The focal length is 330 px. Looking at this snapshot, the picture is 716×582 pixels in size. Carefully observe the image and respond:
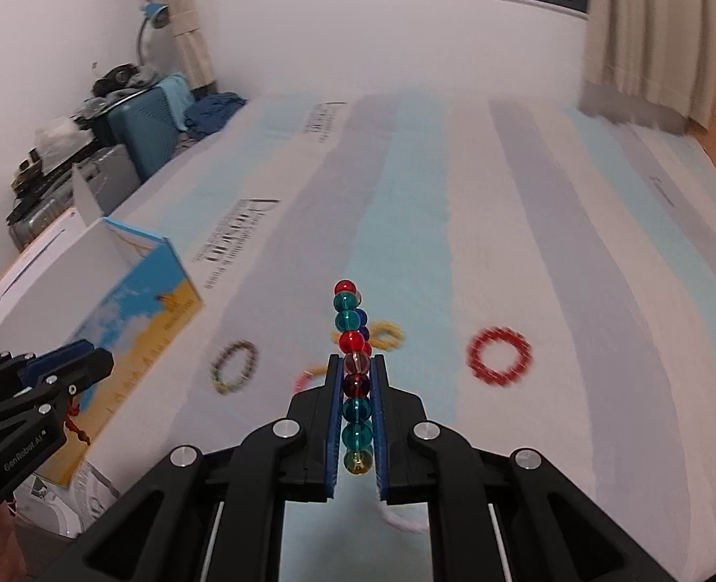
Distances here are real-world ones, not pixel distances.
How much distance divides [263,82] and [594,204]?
46.85 inches

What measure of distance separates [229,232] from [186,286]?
8.08 inches

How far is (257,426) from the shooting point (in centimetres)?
30.0

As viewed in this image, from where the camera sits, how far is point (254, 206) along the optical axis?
61.4 cm

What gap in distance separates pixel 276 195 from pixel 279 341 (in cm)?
36.9

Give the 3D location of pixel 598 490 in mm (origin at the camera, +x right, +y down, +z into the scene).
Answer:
(231, 194, 209)

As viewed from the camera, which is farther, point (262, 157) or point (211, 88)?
point (211, 88)

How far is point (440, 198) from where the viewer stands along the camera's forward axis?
57.7 centimetres

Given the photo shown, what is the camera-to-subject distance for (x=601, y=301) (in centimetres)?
36.7

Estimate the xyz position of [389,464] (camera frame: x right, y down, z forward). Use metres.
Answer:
(0.007, 0.039, 0.066)

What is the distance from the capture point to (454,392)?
311 millimetres

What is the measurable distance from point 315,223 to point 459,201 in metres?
0.263

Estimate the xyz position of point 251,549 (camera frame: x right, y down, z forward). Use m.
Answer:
(-0.017, 0.043, 0.040)

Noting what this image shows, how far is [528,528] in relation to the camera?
0.143ft

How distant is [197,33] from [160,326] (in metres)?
1.203

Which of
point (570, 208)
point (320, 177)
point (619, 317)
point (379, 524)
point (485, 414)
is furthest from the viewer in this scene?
point (320, 177)

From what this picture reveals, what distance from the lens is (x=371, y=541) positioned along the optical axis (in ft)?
0.721

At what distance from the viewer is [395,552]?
8.31 inches

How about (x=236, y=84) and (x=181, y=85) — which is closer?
(x=181, y=85)

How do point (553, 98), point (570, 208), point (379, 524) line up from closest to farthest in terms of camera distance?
point (379, 524)
point (570, 208)
point (553, 98)

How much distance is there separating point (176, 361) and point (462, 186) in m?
0.575

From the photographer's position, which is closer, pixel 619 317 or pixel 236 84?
pixel 619 317

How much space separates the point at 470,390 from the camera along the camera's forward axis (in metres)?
0.310
